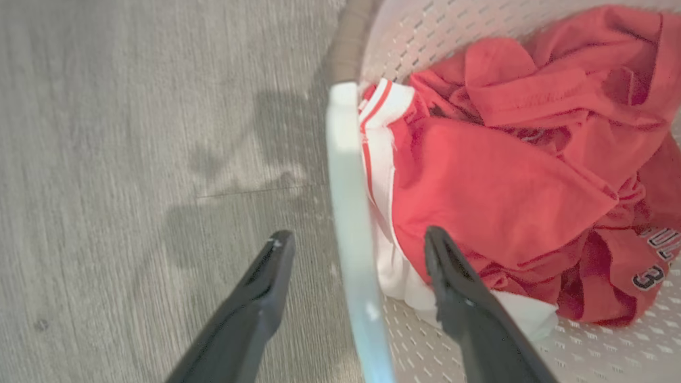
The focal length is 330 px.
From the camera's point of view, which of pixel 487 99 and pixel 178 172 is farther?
pixel 178 172

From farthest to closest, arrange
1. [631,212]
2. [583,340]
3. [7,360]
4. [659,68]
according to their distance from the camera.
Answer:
[7,360], [631,212], [583,340], [659,68]

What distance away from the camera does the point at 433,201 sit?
198 millimetres

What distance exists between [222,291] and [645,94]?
0.32 metres

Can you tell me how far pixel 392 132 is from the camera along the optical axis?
19.6 centimetres

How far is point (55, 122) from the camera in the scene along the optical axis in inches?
9.84

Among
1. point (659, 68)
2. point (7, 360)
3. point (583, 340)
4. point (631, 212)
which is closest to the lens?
point (659, 68)

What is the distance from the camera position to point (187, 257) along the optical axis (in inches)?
10.36

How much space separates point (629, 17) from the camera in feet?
0.58

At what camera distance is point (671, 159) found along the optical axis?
0.22 metres

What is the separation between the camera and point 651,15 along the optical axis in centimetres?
17.4

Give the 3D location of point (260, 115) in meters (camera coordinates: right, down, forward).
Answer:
(-0.061, -0.058, 0.260)

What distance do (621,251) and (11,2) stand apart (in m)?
0.47

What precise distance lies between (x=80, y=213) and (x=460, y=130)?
0.28 metres

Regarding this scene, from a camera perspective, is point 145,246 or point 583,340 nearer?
point 583,340

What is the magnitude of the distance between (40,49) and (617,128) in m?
0.40

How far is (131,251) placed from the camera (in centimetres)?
26.0

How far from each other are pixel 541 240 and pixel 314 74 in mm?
199

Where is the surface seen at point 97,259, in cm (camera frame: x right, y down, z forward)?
(-18.2, 5.1, 25.9)

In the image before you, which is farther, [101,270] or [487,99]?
[101,270]

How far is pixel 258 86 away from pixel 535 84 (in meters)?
0.19

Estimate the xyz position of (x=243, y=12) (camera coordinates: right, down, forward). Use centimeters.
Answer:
(-7.2, -13.3, 25.3)

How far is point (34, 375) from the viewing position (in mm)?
261
